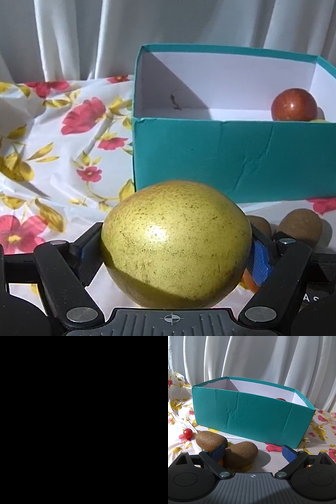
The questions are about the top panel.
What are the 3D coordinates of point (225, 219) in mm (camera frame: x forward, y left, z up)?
(111, -21, -19)

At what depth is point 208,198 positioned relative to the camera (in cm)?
11.5

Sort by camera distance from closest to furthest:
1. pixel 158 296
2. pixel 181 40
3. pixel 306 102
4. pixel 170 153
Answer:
pixel 158 296
pixel 170 153
pixel 306 102
pixel 181 40

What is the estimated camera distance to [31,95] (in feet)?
1.403

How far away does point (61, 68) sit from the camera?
0.507 m

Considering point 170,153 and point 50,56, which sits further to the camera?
point 50,56

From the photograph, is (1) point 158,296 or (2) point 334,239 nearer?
(1) point 158,296

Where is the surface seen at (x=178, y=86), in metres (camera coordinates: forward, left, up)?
(0.456, -0.016, 0.125)

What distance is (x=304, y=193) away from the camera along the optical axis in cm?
32.8

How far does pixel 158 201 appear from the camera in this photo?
11.3 centimetres

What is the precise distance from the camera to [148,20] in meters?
0.492

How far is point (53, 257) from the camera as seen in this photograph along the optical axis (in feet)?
0.291

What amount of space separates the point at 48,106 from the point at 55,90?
0.065m

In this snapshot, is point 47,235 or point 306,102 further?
point 306,102

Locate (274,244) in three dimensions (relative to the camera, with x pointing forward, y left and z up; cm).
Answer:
(10.7, -4.0, -2.9)

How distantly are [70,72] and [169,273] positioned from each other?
0.497 m

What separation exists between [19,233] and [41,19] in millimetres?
344

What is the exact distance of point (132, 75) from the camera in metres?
0.543

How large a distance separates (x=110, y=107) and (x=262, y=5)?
1.197 feet

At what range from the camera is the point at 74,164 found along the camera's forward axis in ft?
1.206

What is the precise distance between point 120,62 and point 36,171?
0.907 feet

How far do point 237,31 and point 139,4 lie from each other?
21.0 cm

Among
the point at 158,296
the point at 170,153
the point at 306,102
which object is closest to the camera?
the point at 158,296
